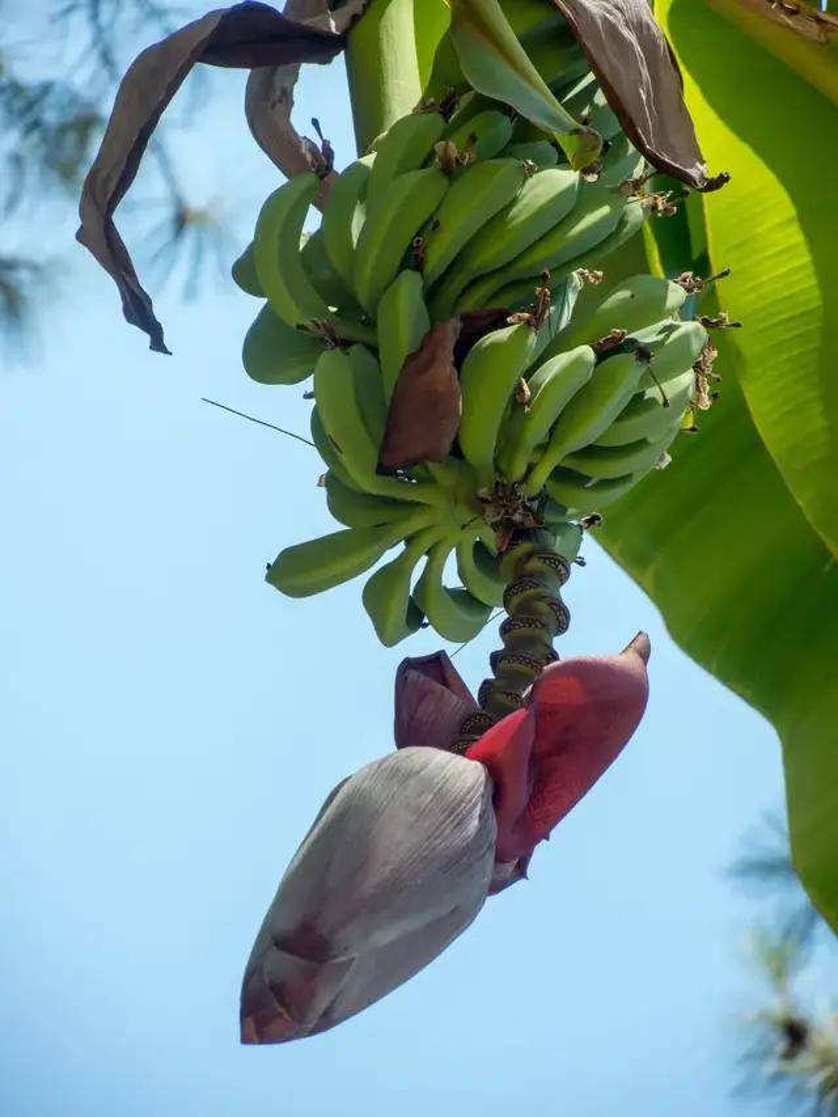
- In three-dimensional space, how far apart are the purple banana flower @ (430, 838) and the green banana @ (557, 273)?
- 0.48 m.
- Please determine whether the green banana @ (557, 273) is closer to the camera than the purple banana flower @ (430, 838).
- No.
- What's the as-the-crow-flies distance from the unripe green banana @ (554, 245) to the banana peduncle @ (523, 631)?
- 0.30 m.
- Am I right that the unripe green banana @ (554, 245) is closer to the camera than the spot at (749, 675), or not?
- Yes.
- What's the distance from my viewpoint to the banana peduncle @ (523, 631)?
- 1.29 m.
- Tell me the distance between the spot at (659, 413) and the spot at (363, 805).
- 0.42 m.
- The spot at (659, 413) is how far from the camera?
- 1.45 m.
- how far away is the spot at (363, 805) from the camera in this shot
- 1.15 m.
